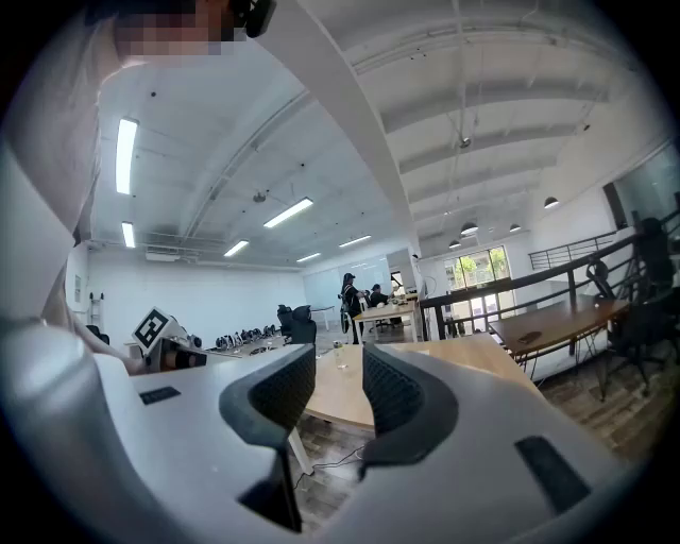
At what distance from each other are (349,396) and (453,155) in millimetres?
4476

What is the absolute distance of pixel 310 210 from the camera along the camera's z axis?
4489 millimetres

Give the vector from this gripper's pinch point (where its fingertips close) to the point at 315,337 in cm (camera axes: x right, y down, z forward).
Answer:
(-23.5, 58.5, 131.2)

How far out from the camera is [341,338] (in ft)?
13.658

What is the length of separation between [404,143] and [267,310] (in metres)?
6.737

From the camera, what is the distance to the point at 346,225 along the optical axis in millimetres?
6004

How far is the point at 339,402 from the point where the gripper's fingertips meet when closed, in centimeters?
70.8

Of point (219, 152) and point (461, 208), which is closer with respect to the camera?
point (219, 152)

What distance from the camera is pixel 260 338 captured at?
5.231 metres

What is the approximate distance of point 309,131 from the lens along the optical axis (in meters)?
2.079

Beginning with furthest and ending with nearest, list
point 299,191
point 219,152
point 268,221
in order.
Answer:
point 299,191 → point 268,221 → point 219,152

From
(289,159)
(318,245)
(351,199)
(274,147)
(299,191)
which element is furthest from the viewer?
(318,245)

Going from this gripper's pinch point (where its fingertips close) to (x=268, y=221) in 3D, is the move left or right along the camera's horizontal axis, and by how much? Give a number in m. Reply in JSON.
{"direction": "left", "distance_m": 1.461}

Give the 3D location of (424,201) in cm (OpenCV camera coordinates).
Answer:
(262.3, -213.0, 449.1)

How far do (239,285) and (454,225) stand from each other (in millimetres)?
9007

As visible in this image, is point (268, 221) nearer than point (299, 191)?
Yes

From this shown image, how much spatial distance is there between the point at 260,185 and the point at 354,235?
407.8 centimetres

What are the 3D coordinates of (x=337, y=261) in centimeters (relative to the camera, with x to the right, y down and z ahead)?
(-14.9, -29.7, 661.5)

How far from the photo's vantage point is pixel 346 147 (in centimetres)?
253.3

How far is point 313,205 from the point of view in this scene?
428.1cm

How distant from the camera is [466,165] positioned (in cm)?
297.8

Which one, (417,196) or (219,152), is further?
(417,196)

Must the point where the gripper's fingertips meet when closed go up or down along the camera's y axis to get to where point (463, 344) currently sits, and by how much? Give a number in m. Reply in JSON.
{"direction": "down", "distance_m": 0.426}

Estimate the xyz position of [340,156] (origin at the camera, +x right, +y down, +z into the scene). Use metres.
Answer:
(-0.008, -2.194, 2.756)

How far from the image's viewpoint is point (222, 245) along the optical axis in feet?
15.477

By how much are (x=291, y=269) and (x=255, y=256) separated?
1.704 metres

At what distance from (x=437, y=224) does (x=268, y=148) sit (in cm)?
637.3
